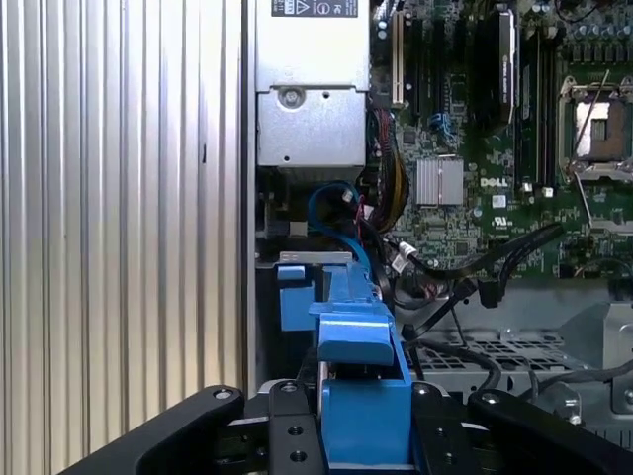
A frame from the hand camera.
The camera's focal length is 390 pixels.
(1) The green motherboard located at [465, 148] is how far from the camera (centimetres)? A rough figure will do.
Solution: 37 centimetres
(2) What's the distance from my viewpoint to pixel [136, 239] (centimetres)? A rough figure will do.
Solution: 38 centimetres
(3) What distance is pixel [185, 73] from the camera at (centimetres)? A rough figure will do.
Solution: 39 centimetres
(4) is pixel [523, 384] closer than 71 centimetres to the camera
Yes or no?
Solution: Yes
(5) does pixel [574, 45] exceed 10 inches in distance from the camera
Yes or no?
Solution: Yes
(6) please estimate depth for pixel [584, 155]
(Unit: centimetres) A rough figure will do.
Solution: 37 centimetres
